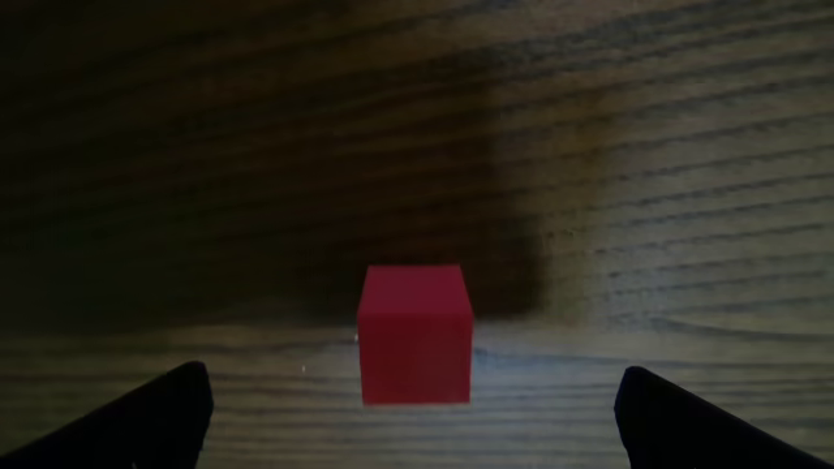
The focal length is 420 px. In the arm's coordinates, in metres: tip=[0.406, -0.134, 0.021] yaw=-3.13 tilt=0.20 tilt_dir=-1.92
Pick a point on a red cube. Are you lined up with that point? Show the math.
Red cube: pixel (415, 308)
Spot straight below the gripper: (408, 387)
Gap right in the picture ≈ 0.001 m
Gap up in the picture ≈ 0.019 m
Picture right, in the arm's axes = (cos(yaw), sin(yaw)) = (cos(-3.13), sin(-3.13)) = (-1.000, -0.012)
Picture up, in the arm's axes = (-sin(yaw), cos(yaw)) = (0.012, -1.000)
Move = gap right × picture right + gap up × picture up = 0.001 × (-1.000, -0.012) + 0.019 × (0.012, -1.000) = (-0.001, -0.019) m
New position = tip + move = (0.406, -0.134) + (-0.001, -0.019) = (0.405, -0.153) m
Distance to move = √((-0.001)² + (-0.019)²) = 0.019 m
Lined up (within 0.02 m)? 0.019 < 0.02, so yes
